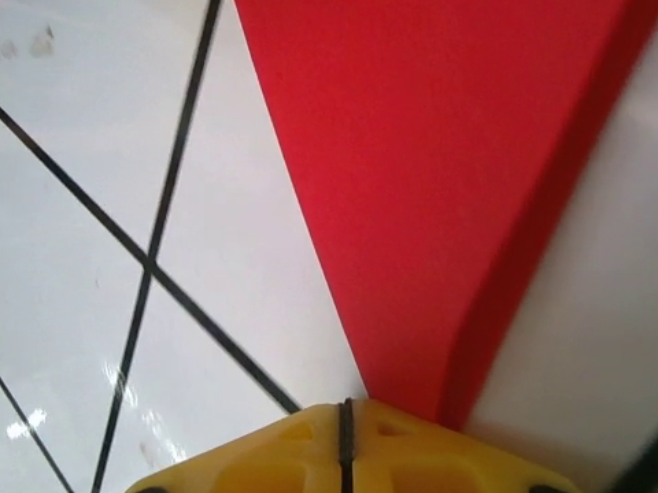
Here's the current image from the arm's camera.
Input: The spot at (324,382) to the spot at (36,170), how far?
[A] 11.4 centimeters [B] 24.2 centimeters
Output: A
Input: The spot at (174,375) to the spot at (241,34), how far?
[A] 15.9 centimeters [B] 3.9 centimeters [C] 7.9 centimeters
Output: C
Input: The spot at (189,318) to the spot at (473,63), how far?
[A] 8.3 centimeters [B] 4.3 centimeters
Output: A
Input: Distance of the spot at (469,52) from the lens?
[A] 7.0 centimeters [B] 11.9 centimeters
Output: A
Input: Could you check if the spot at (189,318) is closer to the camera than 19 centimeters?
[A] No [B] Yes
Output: B
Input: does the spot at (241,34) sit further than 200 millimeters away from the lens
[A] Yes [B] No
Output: B
